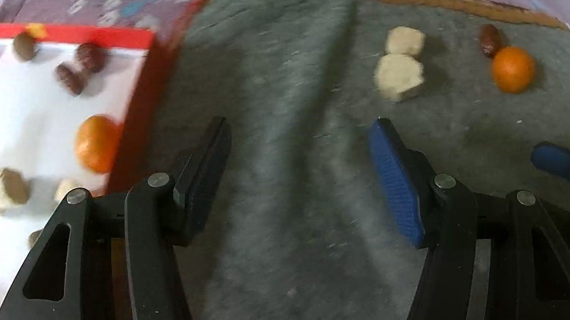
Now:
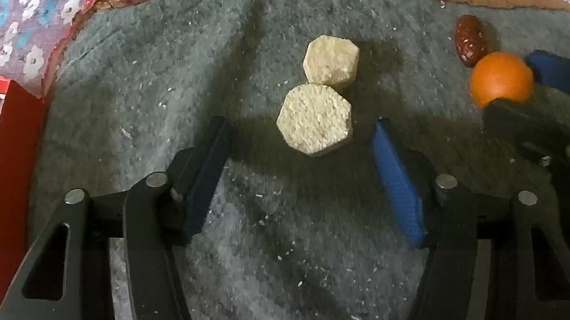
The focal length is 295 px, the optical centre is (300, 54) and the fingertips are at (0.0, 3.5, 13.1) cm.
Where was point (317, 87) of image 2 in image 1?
[399, 55]
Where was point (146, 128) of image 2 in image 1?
[276, 78]
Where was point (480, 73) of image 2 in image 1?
[497, 61]
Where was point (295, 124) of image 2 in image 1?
[387, 76]
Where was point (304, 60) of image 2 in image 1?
[387, 41]
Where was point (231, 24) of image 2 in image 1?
[339, 13]
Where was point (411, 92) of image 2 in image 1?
[452, 69]
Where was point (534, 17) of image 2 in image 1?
[536, 31]
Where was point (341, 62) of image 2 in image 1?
[413, 42]
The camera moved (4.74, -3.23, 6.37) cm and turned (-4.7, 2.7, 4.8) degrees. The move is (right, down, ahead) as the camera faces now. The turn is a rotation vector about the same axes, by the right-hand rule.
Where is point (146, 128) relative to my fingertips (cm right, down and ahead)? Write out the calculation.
Match in image 1: (276, 78)
Lens distortion: too large to triangulate
Depth ≈ 11.8 cm
Right of the camera ≈ -7.0 cm
Down from the camera ≈ 3.4 cm
From the fingertips = (right, down, depth) - fingertips = (-7.0, 3.4, 11.8) - (0.0, 3.5, 13.1) = (-7.0, -0.1, -1.3) cm
Between the fingers? no
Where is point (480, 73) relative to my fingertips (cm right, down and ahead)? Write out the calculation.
Match in image 1: (497, 61)
Lens distortion: too large to triangulate
Depth ≈ 12.1 cm
Right of the camera ≈ 8.6 cm
Down from the camera ≈ 0.9 cm
From the fingertips = (right, down, depth) - fingertips = (8.6, 0.9, 12.1) - (0.0, 3.5, 13.1) = (8.6, -2.6, -1.0) cm
Between the fingers? no
